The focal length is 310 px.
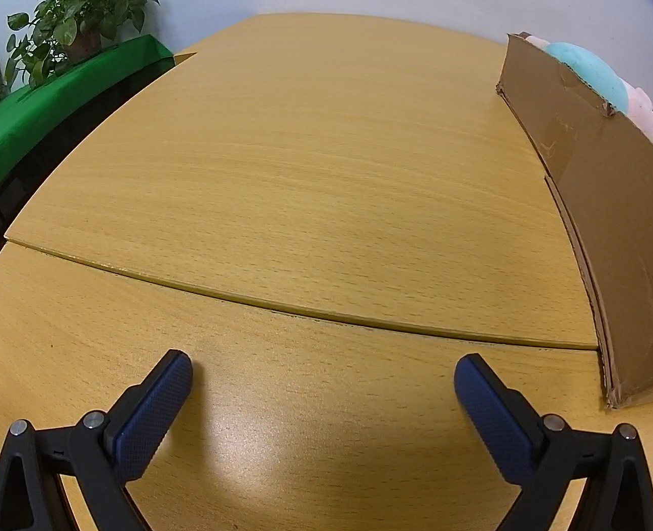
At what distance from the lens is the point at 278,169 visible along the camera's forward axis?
17.6 cm

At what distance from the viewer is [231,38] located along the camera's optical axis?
406 millimetres

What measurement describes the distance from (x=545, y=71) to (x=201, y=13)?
849 mm

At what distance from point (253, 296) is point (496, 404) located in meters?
0.099

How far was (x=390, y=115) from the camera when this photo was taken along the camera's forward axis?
0.717ft

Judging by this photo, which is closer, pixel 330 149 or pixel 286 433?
pixel 286 433

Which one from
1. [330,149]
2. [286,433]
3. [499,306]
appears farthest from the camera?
[330,149]

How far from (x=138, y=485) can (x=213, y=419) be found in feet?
0.141

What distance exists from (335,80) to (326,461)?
0.297m

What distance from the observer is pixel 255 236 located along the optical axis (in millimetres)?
146

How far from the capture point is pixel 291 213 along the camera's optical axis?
0.155m

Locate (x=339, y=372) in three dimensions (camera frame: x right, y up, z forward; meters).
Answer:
(0.005, -0.039, 0.110)

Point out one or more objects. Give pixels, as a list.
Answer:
- cardboard box [624,225]

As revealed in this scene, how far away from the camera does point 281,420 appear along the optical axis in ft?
0.323

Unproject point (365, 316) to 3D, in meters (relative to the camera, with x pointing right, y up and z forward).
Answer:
(0.015, -0.020, 0.122)

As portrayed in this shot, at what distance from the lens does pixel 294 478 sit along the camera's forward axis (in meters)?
0.086

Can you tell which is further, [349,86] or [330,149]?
[349,86]

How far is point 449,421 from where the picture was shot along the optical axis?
0.320 feet
